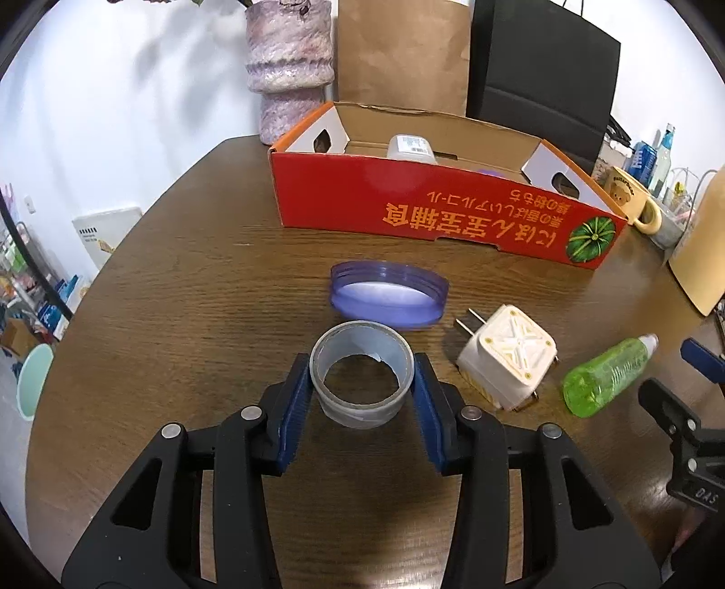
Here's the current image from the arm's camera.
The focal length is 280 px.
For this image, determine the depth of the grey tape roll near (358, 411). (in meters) ~0.102 m
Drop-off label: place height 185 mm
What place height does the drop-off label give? The label gives a place height of 185 mm.
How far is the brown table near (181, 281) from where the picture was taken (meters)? ~0.184 m
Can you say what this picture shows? A black gripper with blue pads is at a pale ring above a brown wooden table, with several small items and an open red box beyond it.
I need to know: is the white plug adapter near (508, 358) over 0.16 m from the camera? no
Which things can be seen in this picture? gripper, pale ring, purple cap, plug adapter, green bottle, open box, table
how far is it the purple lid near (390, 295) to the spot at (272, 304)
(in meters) ~0.085 m
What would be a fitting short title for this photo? Gripper over a cluttered table
